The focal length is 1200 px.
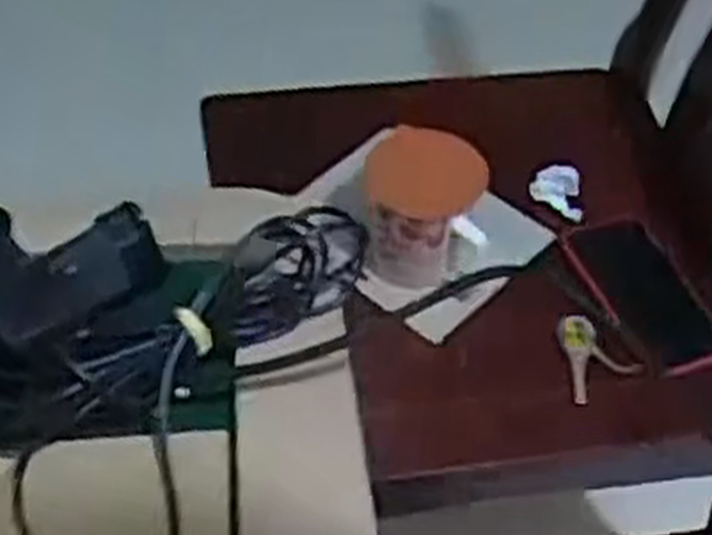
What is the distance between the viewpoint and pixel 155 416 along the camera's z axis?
0.506 meters

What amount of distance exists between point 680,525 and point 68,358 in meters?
0.797

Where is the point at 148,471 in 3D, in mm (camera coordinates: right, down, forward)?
(-86, 85, 498)

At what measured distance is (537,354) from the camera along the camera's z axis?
3.054 ft

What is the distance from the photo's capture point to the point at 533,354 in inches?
36.60

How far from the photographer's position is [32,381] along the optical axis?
0.495 meters

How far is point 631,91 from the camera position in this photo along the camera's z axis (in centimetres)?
113.5

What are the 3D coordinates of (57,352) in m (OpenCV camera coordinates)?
(-0.121, 0.035, 0.491)

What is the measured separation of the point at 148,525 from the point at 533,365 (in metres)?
0.490

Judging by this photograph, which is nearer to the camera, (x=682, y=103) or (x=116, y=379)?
(x=116, y=379)

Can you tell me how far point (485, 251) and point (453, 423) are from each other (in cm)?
15.4

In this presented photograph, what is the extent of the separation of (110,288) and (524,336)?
470mm

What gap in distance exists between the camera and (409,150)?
39.88 inches

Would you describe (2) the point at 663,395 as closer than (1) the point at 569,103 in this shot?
Yes

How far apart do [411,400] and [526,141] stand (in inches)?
16.22

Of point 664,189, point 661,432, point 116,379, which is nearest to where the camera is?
point 116,379

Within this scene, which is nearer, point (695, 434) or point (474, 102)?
point (695, 434)

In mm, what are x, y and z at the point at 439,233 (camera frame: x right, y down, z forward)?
(65, -26, 934)

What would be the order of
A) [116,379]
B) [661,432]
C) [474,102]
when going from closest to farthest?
[116,379] → [661,432] → [474,102]

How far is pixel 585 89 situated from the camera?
1.175m

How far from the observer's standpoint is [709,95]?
3.615 ft

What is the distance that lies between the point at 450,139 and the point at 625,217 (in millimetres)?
190

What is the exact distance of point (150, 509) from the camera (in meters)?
0.492
